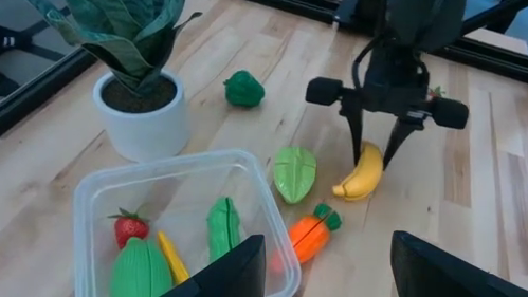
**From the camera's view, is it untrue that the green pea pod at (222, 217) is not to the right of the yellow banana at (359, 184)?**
no

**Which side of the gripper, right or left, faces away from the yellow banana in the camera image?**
left

